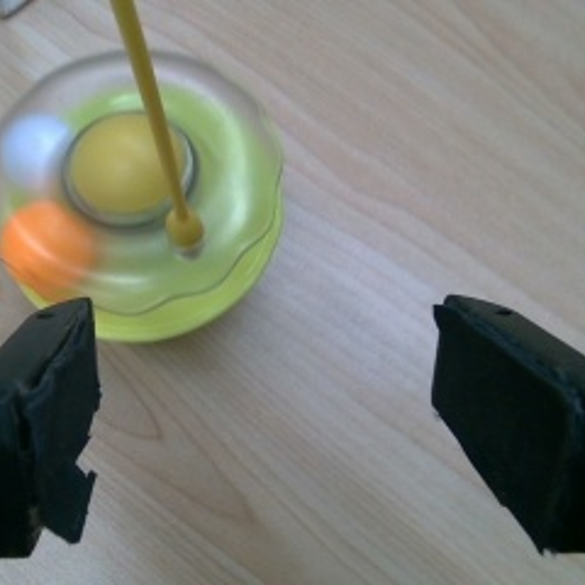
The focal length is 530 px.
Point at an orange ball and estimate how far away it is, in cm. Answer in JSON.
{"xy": [47, 240], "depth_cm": 14.2}
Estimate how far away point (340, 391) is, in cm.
18.6
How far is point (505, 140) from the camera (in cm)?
22.6
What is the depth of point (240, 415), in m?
0.182
